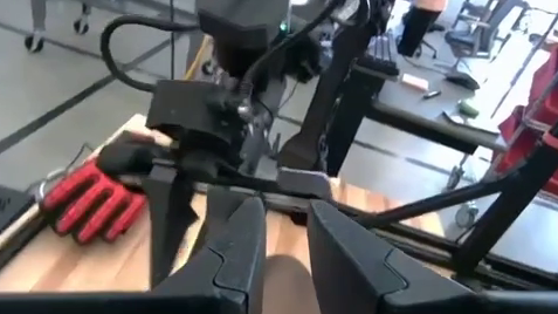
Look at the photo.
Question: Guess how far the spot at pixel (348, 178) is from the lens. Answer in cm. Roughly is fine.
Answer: About 243 cm

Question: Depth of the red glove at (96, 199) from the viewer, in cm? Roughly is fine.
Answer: About 57 cm

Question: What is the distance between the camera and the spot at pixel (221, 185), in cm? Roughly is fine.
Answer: About 26 cm

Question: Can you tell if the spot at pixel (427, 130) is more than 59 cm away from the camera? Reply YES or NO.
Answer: YES

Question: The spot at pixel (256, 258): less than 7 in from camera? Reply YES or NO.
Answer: YES

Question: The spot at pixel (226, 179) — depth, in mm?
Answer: About 262 mm

